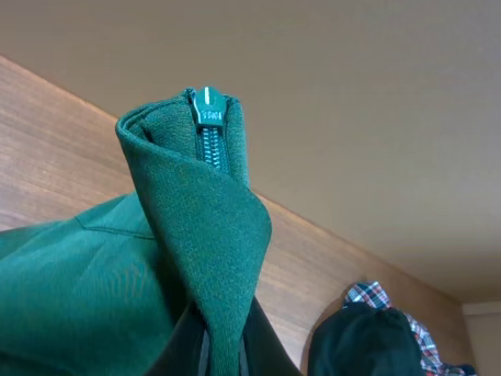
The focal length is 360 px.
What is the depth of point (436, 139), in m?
0.544
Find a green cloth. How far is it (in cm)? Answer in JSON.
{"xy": [364, 344], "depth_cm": 63.0}
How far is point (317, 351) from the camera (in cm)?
62.0
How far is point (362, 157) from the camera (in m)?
0.603
